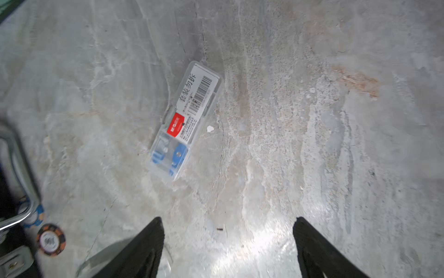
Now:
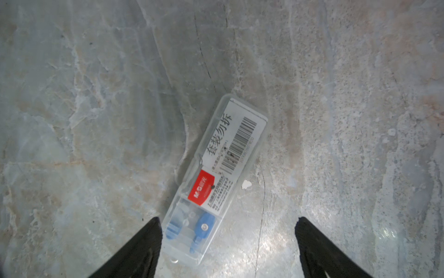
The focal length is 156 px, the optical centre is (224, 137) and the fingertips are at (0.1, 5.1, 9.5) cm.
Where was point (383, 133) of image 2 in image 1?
[306, 91]
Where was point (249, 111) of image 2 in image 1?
[207, 72]
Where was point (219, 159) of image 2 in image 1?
[187, 104]
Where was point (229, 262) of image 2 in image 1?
[198, 187]
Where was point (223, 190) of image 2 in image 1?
[190, 126]
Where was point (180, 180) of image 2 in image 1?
[163, 123]
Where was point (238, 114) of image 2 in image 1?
[200, 74]
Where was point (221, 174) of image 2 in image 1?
[188, 115]
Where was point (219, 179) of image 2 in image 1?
[187, 119]
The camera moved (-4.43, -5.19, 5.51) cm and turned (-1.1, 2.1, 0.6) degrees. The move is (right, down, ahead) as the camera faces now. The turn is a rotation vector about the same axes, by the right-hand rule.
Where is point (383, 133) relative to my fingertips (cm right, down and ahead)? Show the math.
In image 1: (306, 91)
Lens distortion: small
Without the rotation = (306, 91) rotated by (1.1, -2.1, -0.6) degrees = (299, 88)
Disparity in x = 299 - 383 = -84 px
Pixels from centre = 299 - 224 = 75 px
Depth = (focal length * move right - pixels from centre * move ahead) / disparity = (156 * (-4.43) - 75 * 5.51) / (-84) = (-691.08 - 413.25) / (-84) = -1104.33 / (-84) = 13.1 cm
Right of the camera = (x - centre x) * depth / focal length = (383 - 224) * 13.1 / 156 = 13.4 cm
Down from the camera = (y - centre y) * depth / focal length = (133 - 137) * 13.1 / 156 = -0.3 cm
Offset = (right, down, depth) - fingertips = (13.4, -0.3, 13.1) - (0.1, 5.1, 9.5) = (13.3, -5.4, 3.6) cm
Between the fingers? no
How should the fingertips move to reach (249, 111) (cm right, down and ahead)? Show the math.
In image 1: (207, 72)
Lens distortion: small
Without the rotation = (207, 72) rotated by (1.1, -2.1, -0.6) degrees = (200, 68)
Disparity in x = 200 - 249 = -49 px
Pixels from centre = 200 - 224 = -24 px
Depth = (focal length * move right - pixels from centre * move ahead) / disparity = (156 * (-4.43) - (-24) * 5.51) / (-49) = (-691.08 - (-132.24)) / (-49) = -558.84 / (-49) = 11.4 cm
Right of the camera = (x - centre x) * depth / focal length = (249 - 224) * 11.4 / 156 = 1.8 cm
Down from the camera = (y - centre y) * depth / focal length = (111 - 137) * 11.4 / 156 = -1.9 cm
Offset = (right, down, depth) - fingertips = (1.8, -1.9, 11.4) - (0.1, 5.1, 9.5) = (1.7, -7.0, 1.9) cm
Between the fingers? no
